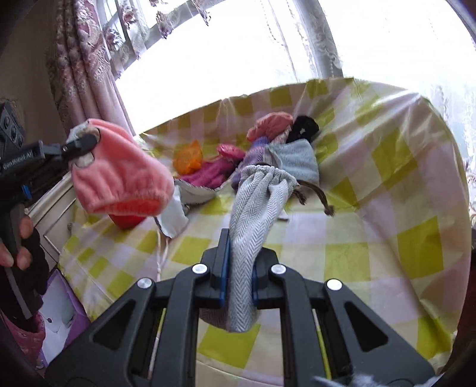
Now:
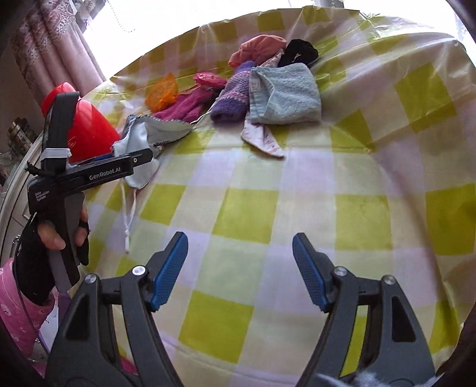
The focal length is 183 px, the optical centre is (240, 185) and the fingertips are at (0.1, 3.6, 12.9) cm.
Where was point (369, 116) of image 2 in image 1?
[354, 181]
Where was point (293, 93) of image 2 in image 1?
[296, 167]
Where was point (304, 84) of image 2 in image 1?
[306, 159]
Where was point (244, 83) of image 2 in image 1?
[258, 158]
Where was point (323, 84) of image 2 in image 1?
[321, 157]
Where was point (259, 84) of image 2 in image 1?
[271, 160]
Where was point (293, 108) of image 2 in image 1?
[297, 180]
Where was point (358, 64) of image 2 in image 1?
[347, 137]
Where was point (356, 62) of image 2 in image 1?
[346, 134]
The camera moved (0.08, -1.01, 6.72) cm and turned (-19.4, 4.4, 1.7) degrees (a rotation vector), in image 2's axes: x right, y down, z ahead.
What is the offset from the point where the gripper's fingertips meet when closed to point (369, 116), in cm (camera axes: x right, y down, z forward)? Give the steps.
Same point in image 1: (354, 181)
Lens distortion: too large to triangulate
Depth ≈ 16.0 cm
Right of the camera ≈ 14.8 cm
Down from the camera ≈ -7.9 cm
From the fingertips = (right, down, depth) − fingertips = (14.8, -7.9, 16.0) − (0.1, 3.6, 12.9) = (14.7, -11.5, 3.1) cm
Between the fingers? no
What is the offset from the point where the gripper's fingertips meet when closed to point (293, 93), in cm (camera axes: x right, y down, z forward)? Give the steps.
Same point in image 1: (296, 167)
Lens distortion: too large to triangulate
Depth ≈ 22.0 cm
Right of the camera ≈ 7.2 cm
Down from the camera ≈ -12.6 cm
From the fingertips = (right, down, depth) − fingertips = (7.2, -12.6, 22.0) − (0.1, 3.6, 12.9) = (7.1, -16.2, 9.1) cm
Between the fingers? no
